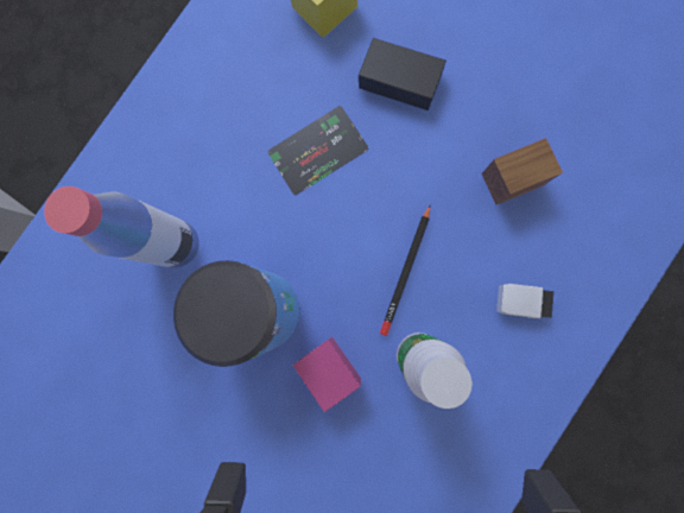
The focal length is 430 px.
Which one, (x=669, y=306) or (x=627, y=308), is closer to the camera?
(x=627, y=308)

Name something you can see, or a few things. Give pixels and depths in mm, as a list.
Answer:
- plug (525, 301): 373 mm
- bottle (436, 372): 259 mm
- block (328, 374): 353 mm
- can (234, 312): 293 mm
- pen (405, 273): 390 mm

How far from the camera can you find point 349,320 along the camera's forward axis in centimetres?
39.6

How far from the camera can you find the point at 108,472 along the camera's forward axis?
39.4cm

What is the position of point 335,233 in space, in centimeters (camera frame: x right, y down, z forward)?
(-0.6, -2.2, 40.6)

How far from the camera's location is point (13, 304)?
0.418m

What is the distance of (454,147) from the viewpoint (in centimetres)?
40.9

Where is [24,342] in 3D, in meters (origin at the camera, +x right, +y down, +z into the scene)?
(-0.313, 0.085, 0.413)

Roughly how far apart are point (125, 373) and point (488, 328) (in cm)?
34.2

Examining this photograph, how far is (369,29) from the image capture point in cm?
42.7

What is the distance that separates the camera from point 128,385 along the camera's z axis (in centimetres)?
40.2

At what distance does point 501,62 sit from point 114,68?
1392mm

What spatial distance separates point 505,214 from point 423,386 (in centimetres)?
20.9

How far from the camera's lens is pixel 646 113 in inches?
15.79

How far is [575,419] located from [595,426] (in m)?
0.054

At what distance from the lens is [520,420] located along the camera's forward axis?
0.378 meters
